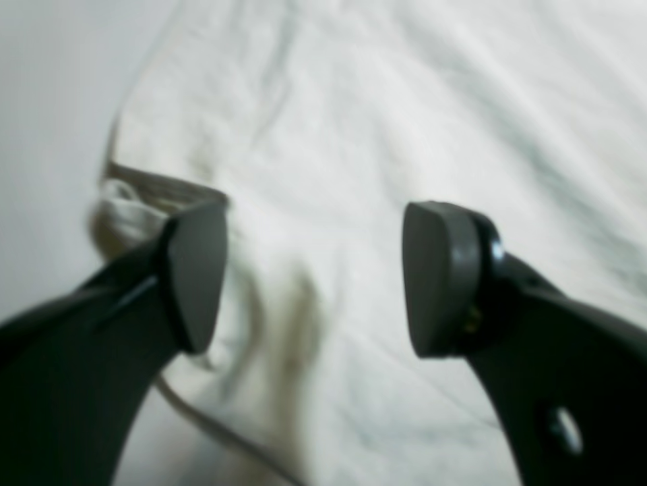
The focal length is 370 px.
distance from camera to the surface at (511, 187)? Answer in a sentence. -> From the viewpoint of this photo, the surface at (511, 187) is 19.4 centimeters away.
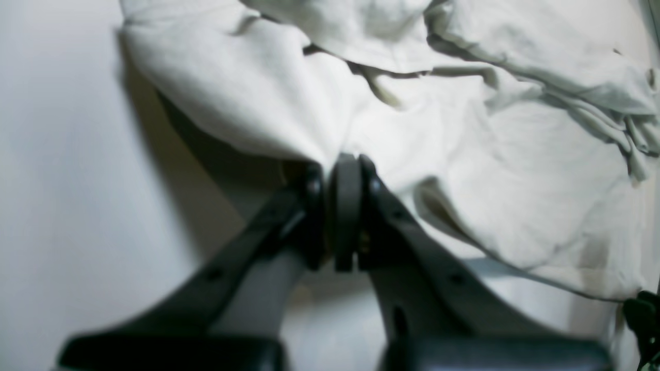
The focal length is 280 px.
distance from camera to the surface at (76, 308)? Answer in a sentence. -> From the viewpoint of this photo, the surface at (76, 308) is 14.5 centimeters away.
